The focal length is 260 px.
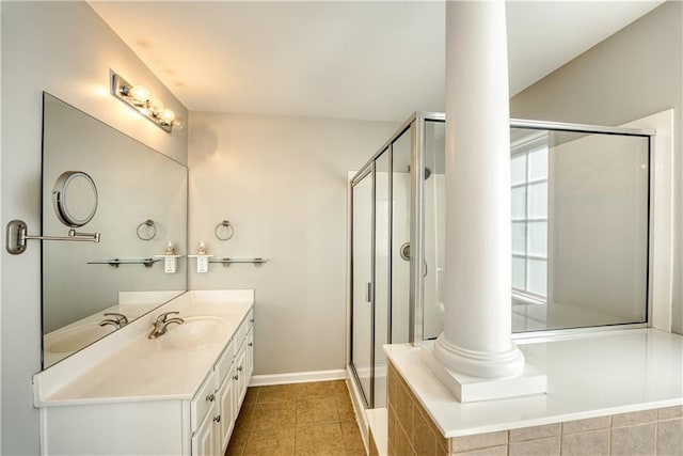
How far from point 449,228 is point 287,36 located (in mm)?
1406

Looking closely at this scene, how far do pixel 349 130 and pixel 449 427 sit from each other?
2.43 meters

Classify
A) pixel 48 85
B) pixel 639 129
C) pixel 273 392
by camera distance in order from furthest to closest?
pixel 273 392, pixel 639 129, pixel 48 85

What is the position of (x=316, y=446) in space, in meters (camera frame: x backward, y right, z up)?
(-1.78, -0.17, -1.50)

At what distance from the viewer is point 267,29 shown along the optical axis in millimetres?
1414

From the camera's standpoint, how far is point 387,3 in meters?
1.24

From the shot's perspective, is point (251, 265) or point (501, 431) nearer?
point (501, 431)

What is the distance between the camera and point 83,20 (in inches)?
48.8

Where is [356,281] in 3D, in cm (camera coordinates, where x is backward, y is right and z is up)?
(-237, 14, -49)

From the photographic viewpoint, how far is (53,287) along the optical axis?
1.08 m

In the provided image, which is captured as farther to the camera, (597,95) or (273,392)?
(273,392)

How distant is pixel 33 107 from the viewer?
1010mm

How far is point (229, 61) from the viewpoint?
66.5 inches

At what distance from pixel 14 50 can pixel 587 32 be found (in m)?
2.63

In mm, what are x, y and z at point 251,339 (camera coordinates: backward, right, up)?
(-2305, -797, -982)

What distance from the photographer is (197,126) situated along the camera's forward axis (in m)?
2.39

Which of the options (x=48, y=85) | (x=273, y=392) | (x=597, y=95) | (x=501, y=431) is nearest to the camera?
(x=501, y=431)

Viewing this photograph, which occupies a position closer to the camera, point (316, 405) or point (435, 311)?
point (435, 311)

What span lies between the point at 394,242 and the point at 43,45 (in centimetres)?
173

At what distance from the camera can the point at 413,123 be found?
42.4 inches

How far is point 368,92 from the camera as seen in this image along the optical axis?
206 centimetres

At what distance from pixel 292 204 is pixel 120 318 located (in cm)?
149

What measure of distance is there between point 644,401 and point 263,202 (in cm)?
246
